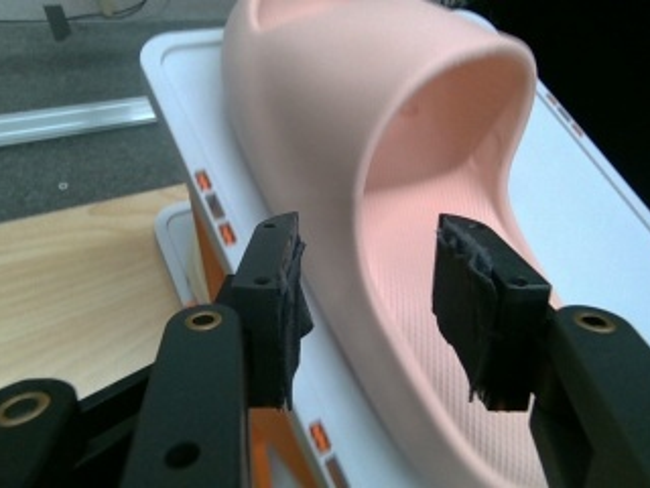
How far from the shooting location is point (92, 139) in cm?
110.1

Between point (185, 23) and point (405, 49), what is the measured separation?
1.478 metres

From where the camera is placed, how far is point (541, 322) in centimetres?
7.8

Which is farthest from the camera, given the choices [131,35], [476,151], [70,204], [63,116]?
[131,35]

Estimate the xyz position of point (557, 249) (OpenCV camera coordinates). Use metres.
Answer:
(0.119, 0.003, 0.224)

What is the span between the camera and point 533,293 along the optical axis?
7.6 centimetres

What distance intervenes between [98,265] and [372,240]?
235mm

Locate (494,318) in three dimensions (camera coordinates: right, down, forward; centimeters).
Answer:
(3.0, 1.3, 7.9)

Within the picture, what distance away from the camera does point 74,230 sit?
13.05 inches

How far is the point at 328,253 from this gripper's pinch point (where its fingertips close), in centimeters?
5.0

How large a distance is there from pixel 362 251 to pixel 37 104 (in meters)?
1.255

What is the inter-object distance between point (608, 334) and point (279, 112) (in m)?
0.132

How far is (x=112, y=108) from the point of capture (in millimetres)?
1156

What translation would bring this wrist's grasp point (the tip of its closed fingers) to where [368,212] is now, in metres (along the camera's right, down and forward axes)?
(0.009, -0.015, 0.077)

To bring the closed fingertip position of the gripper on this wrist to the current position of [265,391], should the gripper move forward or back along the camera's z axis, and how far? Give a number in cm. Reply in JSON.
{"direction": "back", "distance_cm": 3.1}

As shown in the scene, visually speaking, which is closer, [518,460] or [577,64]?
[518,460]

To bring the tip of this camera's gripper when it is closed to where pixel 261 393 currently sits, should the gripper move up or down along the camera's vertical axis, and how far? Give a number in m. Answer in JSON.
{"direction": "down", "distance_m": 0.026}

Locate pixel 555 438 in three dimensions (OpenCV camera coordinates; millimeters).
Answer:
(38, 32, 73)

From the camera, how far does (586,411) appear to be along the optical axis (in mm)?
60

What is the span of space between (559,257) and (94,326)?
29.5cm

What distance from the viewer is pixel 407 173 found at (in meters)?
0.195

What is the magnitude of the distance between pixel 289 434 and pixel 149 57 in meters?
0.182

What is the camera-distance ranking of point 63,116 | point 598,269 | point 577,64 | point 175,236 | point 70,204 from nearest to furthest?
point 598,269, point 175,236, point 577,64, point 70,204, point 63,116

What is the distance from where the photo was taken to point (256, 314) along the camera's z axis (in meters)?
0.077

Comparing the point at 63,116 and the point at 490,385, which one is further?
the point at 63,116

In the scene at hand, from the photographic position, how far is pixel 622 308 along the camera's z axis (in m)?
0.219

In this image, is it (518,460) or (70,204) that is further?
(70,204)
